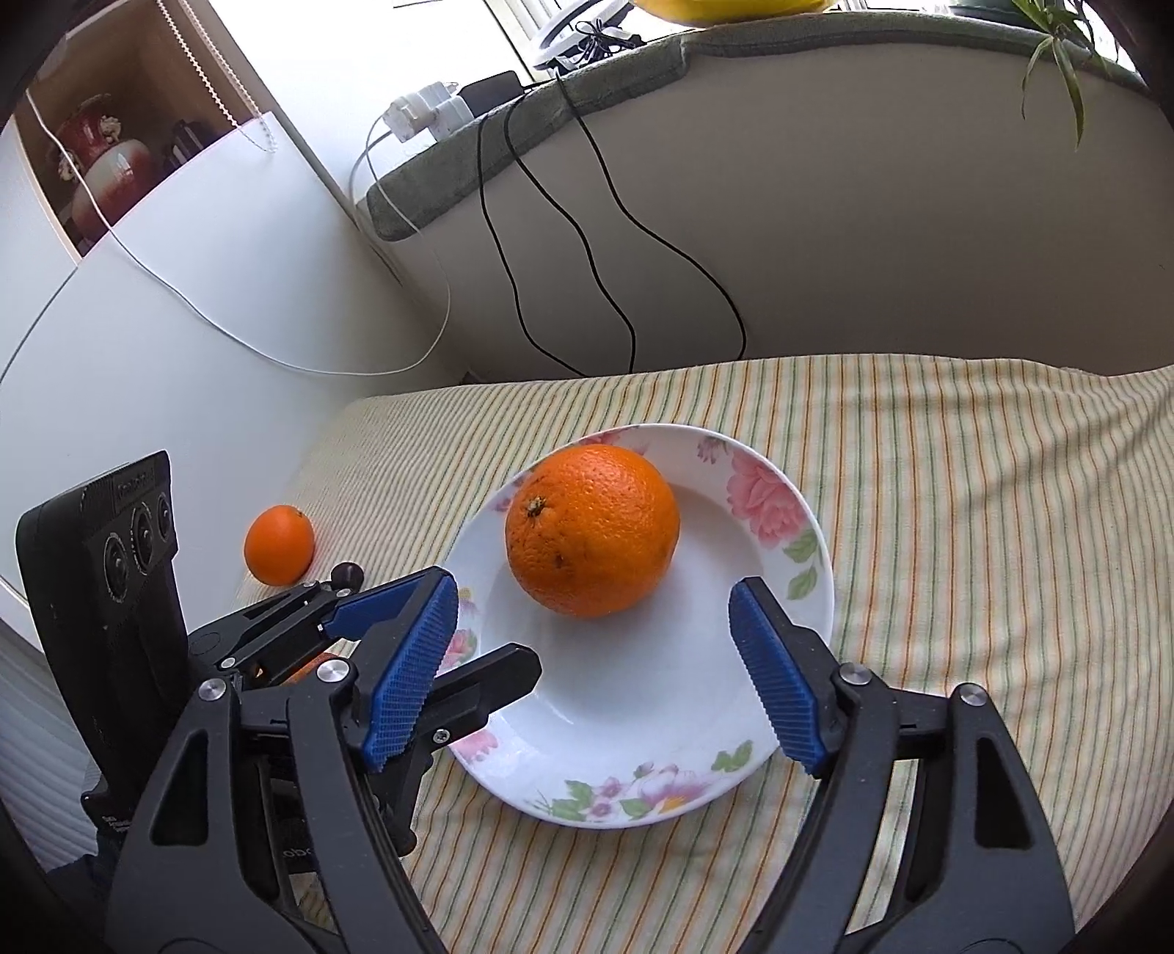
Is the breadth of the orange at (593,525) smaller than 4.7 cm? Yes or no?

No.

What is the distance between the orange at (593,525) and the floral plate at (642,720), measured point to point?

Roughly 8.3 cm.

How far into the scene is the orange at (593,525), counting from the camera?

Roughly 16.2 cm.

